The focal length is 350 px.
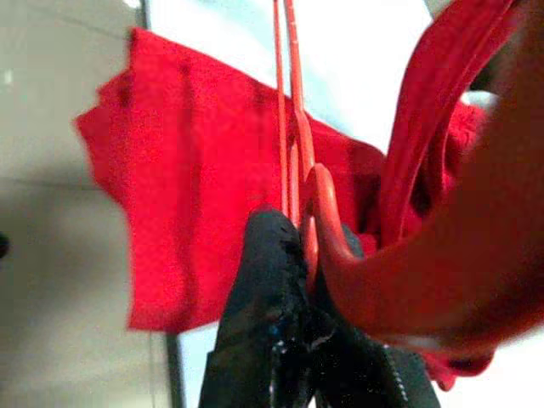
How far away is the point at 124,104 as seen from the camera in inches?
8.19

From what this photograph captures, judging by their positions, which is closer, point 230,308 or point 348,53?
point 230,308

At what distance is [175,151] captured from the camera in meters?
0.196

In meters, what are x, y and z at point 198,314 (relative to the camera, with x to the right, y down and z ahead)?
(-0.035, 0.053, 0.163)

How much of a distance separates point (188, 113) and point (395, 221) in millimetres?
148

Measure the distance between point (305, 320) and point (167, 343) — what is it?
0.125 m

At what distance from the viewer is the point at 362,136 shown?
35.6cm

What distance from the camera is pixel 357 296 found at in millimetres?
62

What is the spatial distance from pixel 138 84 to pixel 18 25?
0.970 meters

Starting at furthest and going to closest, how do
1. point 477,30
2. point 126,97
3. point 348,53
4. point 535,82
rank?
1. point 348,53
2. point 126,97
3. point 477,30
4. point 535,82

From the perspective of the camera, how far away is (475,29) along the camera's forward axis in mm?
162

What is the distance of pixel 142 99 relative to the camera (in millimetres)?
196

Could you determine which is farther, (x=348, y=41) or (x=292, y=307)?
(x=348, y=41)

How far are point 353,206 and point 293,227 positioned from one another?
0.639ft

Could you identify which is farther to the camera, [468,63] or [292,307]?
[468,63]

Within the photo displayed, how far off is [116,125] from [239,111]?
8.0 centimetres

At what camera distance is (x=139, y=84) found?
0.651ft

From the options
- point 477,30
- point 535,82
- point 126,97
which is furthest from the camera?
point 126,97

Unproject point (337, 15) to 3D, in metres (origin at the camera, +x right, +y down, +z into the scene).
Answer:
(0.083, -0.239, 0.436)

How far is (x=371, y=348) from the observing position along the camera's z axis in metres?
0.063

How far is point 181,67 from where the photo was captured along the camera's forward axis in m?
0.221

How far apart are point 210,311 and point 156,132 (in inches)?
4.06

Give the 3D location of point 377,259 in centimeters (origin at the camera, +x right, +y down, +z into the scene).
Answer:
(1.9, 1.0, 6.2)
